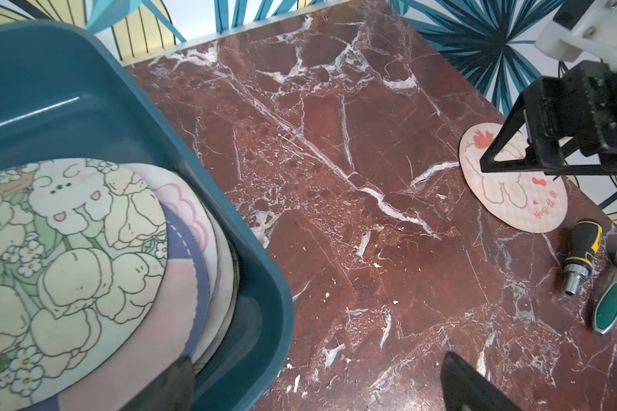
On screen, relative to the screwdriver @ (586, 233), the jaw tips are lower.
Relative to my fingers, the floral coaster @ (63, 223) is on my left.
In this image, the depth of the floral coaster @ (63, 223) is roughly 197 millimetres.
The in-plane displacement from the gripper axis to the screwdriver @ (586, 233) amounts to 357 millimetres right and 74 millimetres down.
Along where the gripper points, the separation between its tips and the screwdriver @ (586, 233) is 225 millimetres.
